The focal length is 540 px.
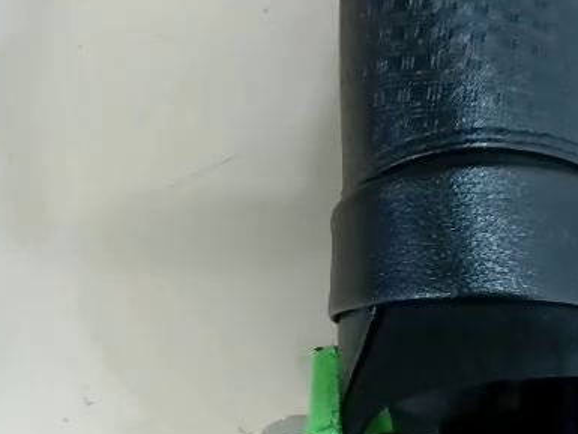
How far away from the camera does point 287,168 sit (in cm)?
17.5

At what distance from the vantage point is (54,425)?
254 millimetres

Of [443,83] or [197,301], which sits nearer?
[443,83]

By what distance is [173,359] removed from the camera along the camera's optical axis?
0.720 feet

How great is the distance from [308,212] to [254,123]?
3.5 centimetres

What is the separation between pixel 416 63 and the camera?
0.096 m

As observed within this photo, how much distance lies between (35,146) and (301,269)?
107mm

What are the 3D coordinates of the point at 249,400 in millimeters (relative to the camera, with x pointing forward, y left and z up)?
(224, 18, -78)

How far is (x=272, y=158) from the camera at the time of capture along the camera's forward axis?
6.86 inches

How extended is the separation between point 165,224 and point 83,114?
49mm

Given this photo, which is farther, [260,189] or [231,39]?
[260,189]

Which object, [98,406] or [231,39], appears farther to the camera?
[98,406]

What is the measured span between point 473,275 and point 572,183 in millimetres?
24

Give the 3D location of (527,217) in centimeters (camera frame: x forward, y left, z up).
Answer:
(8.0, -3.7, 0.0)

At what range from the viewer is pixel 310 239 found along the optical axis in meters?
0.186

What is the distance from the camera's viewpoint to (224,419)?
0.232 metres

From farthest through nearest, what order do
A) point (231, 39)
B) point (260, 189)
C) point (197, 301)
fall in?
point (197, 301) → point (260, 189) → point (231, 39)

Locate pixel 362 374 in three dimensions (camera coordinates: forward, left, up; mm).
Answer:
(94, -13, -28)

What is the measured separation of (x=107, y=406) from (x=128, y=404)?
13 mm

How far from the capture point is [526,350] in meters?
0.076

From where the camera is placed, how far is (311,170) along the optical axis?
17.5cm

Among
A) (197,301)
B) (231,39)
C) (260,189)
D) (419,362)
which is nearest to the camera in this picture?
(419,362)

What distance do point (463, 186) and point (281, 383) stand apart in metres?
0.154
